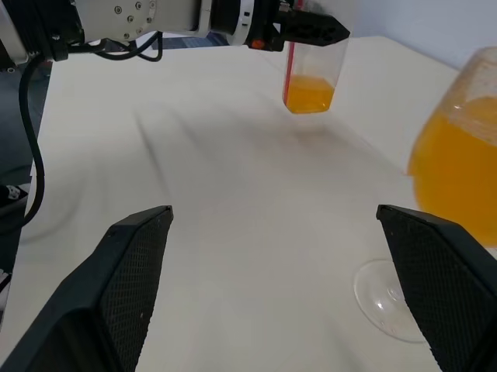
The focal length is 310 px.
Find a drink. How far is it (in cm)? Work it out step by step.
Position in the image: (309, 93)
Edge pixels: (306, 112), (312, 75)
Apparent span = sqrt((312 - 306)**2 + (112 - 75)**2) = 37 px
Actual span ~ 4.5 cm
Distance = focal length * actual span / apparent span = 310 * 4.5 / 37 = 37.7 cm
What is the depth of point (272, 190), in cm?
31.4
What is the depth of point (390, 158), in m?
0.37
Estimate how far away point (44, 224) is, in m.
0.26
